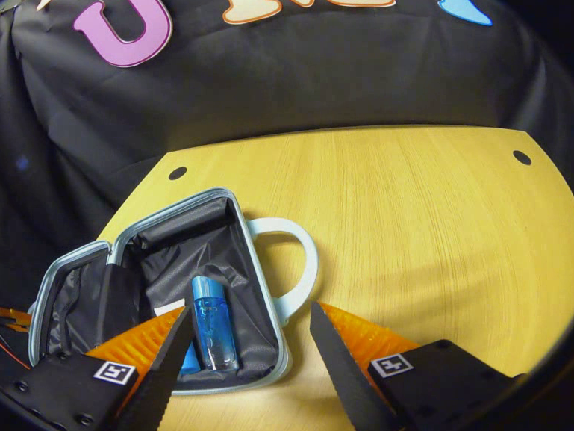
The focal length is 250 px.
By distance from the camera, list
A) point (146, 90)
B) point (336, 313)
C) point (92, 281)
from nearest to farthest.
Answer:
point (336, 313) → point (92, 281) → point (146, 90)

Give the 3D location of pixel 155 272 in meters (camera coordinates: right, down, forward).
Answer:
(-0.214, 0.110, 0.350)

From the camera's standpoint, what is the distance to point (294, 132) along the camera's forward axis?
1.998ft

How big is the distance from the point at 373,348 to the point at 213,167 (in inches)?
22.62

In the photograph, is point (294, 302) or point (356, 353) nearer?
point (356, 353)

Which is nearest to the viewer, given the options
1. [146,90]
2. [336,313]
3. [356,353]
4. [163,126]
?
[356,353]

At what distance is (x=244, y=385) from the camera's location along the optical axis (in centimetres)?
17.0

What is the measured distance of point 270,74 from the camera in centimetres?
45.6

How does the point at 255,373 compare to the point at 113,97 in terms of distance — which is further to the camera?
the point at 113,97

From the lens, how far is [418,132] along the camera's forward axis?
0.506 metres

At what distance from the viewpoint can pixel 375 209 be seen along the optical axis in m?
0.380

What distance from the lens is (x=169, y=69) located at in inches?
17.25

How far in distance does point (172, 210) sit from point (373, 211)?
331 millimetres

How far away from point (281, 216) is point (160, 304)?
255 mm

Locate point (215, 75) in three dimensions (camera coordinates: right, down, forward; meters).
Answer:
(-0.154, -0.372, 0.461)

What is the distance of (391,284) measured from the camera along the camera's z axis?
285 millimetres

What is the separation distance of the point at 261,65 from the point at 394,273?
51.7cm

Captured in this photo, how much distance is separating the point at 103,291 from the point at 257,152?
482mm

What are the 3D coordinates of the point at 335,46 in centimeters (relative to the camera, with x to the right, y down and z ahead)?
(12.1, -39.4, 38.2)

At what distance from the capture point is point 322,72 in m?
0.442

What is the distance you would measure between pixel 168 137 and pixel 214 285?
572 mm

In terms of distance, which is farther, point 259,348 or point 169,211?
point 169,211

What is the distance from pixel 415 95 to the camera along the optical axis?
0.447m
